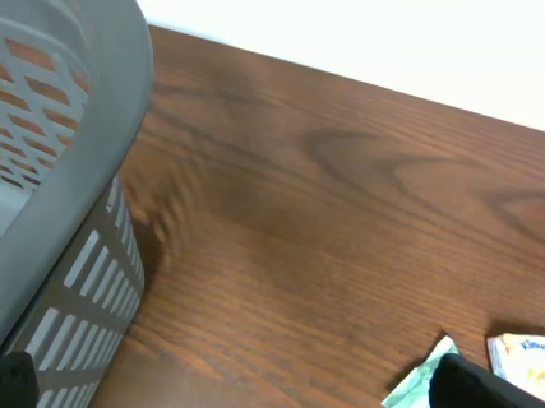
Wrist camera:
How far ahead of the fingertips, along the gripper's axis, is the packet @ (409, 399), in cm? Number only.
18.3
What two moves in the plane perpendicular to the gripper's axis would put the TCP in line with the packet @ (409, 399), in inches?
6.1 to the right, 8.4 down
